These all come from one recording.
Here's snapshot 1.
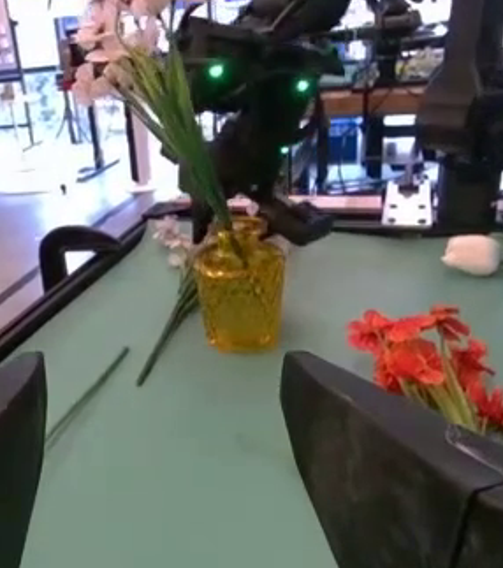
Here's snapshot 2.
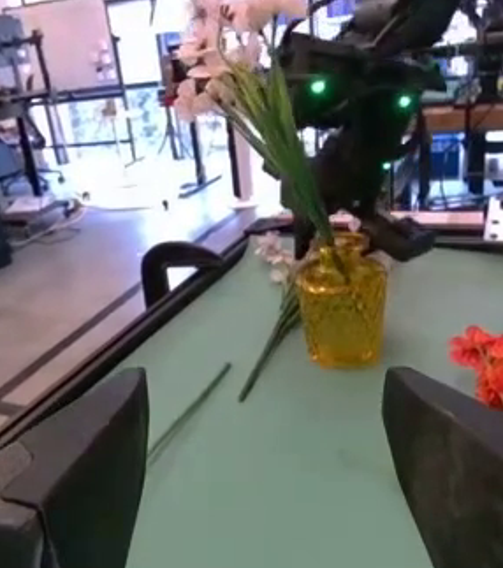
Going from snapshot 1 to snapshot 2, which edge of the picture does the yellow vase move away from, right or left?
left
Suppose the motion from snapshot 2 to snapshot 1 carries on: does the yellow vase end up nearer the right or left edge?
left
